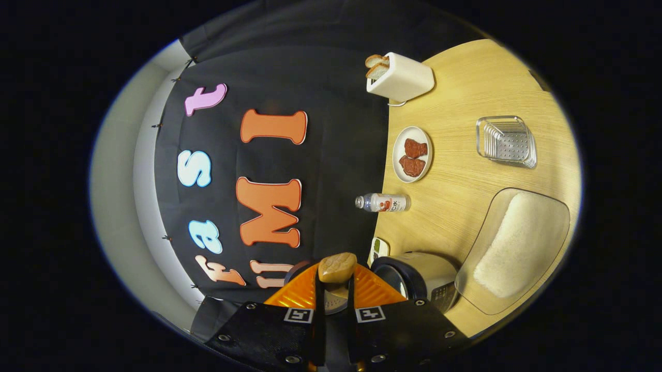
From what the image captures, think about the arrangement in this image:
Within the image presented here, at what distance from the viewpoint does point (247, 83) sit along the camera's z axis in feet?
1.84

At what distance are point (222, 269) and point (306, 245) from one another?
62.0 centimetres

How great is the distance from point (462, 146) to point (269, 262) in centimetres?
102.9

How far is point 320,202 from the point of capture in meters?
0.77

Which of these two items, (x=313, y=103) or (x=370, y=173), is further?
(x=370, y=173)

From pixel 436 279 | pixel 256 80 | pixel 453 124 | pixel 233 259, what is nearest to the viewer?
pixel 436 279

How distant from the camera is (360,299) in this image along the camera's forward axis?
80 millimetres

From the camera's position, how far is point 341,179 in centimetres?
75.6

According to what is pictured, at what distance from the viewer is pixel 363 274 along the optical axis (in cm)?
11.3

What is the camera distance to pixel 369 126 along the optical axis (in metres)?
0.72

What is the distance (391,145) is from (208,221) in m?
1.03

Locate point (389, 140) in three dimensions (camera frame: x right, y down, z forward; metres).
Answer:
(0.266, -0.266, 0.715)

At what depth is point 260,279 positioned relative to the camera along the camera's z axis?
0.82 metres

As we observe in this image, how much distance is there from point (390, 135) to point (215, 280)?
1.50 m

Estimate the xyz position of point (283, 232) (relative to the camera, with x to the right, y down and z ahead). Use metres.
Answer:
(-0.248, 0.243, 0.764)

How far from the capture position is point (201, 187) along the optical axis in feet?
2.09

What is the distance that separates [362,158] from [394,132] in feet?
0.69

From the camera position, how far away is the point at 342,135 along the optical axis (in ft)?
2.33

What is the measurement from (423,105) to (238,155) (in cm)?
78.8

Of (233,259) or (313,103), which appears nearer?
(313,103)

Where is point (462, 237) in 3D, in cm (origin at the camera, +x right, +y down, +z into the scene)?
(31.5, 13.4, 29.5)

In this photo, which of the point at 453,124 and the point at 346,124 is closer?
the point at 453,124

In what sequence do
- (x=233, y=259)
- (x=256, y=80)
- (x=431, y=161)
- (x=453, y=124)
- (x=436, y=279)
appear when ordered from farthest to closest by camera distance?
(x=233, y=259) > (x=256, y=80) > (x=431, y=161) > (x=453, y=124) > (x=436, y=279)
